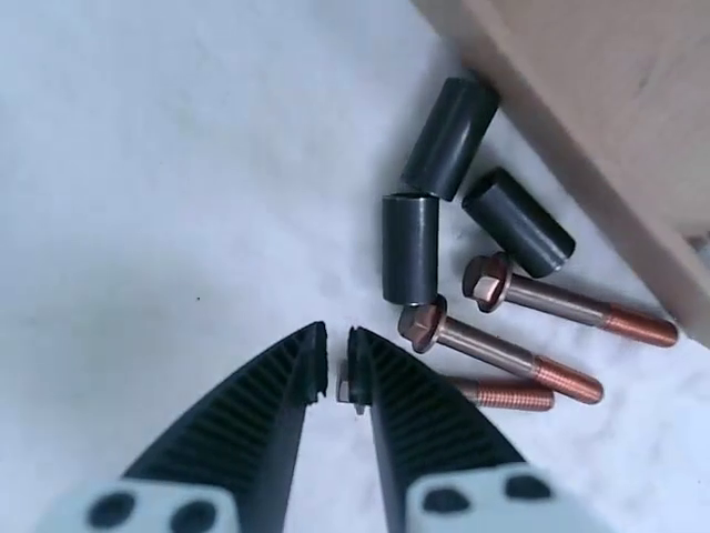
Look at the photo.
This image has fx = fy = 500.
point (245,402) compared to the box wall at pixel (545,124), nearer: Point (245,402)
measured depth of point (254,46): 164 mm
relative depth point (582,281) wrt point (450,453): 88 mm
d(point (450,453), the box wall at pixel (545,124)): 93 mm
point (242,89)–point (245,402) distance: 109 mm
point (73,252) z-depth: 175 mm
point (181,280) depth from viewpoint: 176 mm
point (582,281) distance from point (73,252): 177 mm
